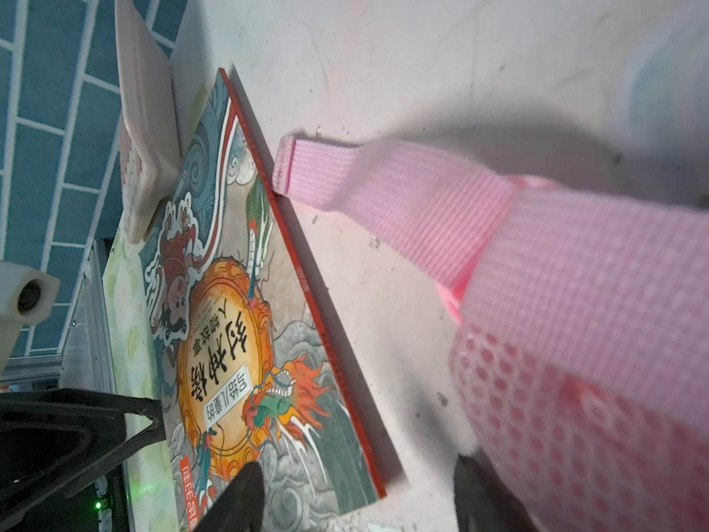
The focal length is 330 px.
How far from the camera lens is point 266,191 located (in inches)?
6.76

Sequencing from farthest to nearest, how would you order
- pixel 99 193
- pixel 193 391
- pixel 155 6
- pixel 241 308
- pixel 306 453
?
pixel 99 193
pixel 155 6
pixel 193 391
pixel 241 308
pixel 306 453

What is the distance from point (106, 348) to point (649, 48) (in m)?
0.493

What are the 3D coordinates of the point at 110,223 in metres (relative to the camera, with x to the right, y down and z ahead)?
(-0.333, -0.053, 0.451)

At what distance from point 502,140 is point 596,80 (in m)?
0.024

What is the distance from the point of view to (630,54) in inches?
3.24

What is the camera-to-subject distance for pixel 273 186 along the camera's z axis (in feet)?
0.560

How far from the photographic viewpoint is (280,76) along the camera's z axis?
0.179m

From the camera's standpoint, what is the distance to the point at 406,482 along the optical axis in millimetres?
109

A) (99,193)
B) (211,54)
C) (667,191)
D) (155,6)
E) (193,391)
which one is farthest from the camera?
(99,193)

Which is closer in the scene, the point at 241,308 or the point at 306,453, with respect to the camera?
the point at 306,453

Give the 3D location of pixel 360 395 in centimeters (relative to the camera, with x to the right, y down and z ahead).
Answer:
(0.2, 4.8, 12.5)

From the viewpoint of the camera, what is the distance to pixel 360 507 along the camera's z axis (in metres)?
0.117

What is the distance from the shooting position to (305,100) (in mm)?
164

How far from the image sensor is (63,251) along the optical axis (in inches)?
17.61

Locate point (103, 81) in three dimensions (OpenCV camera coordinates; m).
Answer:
(-0.251, -0.171, 0.340)

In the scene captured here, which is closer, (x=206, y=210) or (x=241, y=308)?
(x=241, y=308)

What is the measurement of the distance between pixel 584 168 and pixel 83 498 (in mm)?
426

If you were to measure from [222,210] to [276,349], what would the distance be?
0.094 metres

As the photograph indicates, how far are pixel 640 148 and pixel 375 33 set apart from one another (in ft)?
0.336

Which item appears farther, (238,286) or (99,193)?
(99,193)

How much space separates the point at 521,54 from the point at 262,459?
184 mm

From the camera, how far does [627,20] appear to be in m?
0.083
